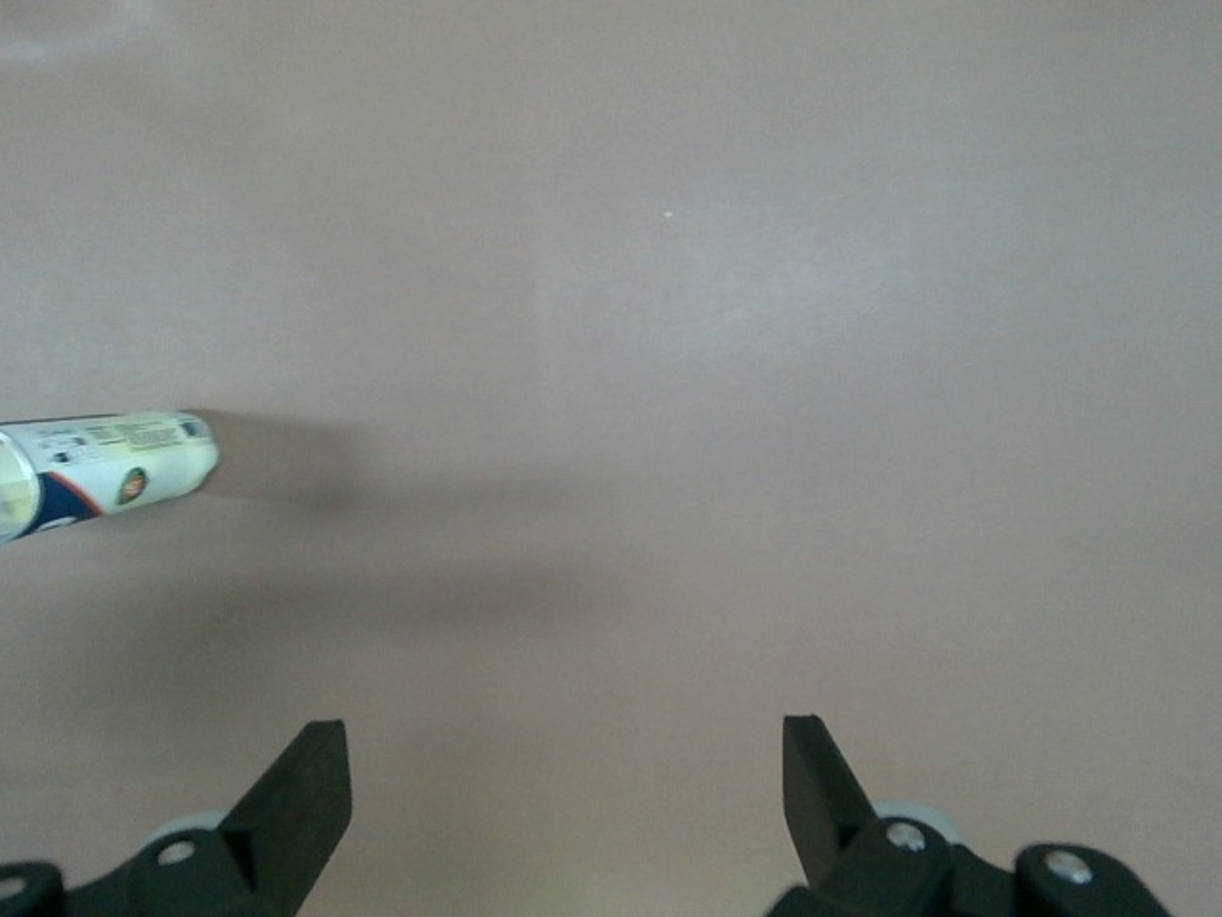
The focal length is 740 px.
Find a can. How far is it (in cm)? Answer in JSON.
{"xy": [69, 469], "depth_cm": 46.1}
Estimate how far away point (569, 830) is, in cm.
67.2
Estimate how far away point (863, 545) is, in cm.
63.3
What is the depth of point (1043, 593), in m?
0.634
